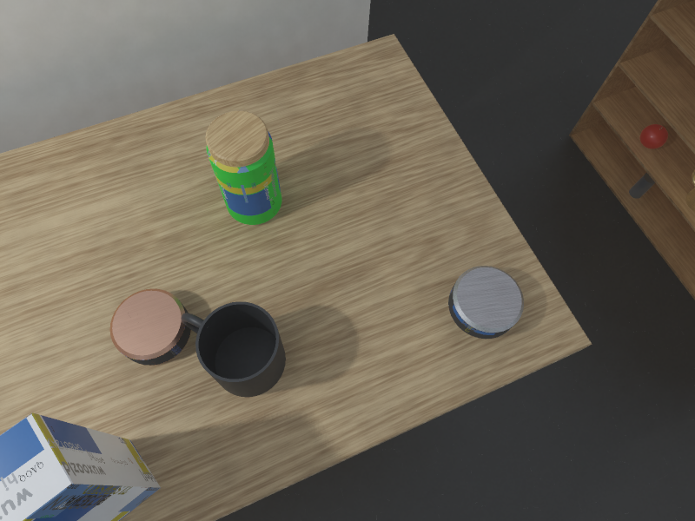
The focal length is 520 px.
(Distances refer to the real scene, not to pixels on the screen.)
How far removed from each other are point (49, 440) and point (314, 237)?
386 millimetres

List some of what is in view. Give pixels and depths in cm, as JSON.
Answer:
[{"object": "can", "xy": [149, 326], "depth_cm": 59.1}, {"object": "mug", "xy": [239, 347], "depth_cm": 61.5}, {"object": "jar", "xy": [244, 166], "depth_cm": 56.7}]

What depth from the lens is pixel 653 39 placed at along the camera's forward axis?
1301mm

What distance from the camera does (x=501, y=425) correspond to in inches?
49.05

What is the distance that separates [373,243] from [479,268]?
14.0 centimetres

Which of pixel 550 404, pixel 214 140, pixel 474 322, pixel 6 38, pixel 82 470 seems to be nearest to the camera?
pixel 82 470

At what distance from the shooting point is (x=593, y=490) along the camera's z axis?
46.94 inches

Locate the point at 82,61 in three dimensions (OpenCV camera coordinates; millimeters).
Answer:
(-396, -298, 777)

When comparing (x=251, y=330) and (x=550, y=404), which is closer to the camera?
(x=251, y=330)

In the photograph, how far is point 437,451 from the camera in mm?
1217

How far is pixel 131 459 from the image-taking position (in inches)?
20.78

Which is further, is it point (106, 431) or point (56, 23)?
point (56, 23)

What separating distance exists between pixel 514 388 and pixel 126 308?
0.989m

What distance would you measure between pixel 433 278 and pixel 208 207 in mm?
312

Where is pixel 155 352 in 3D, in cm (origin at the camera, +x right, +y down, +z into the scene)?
(-21.4, 10.2, 57.9)

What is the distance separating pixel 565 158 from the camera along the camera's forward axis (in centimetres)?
157.2

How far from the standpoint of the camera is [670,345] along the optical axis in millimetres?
1340

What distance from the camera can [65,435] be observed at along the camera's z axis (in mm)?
413
